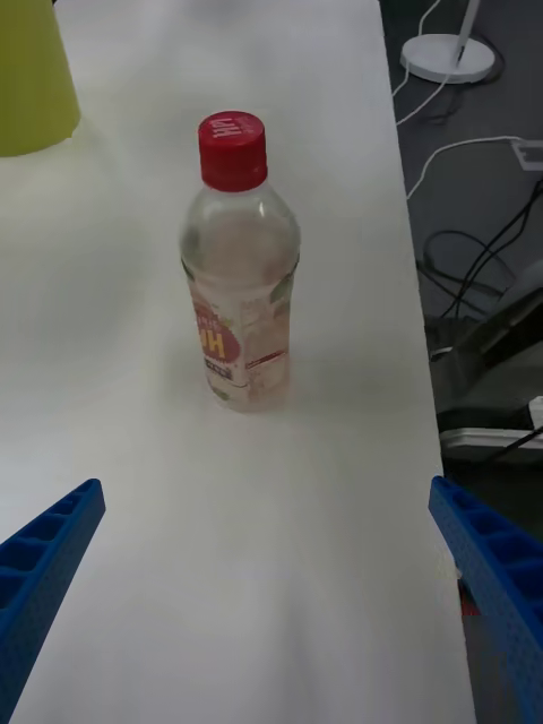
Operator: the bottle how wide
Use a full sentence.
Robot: To fit around the bottle, the fingers should spread 0.063 metres.
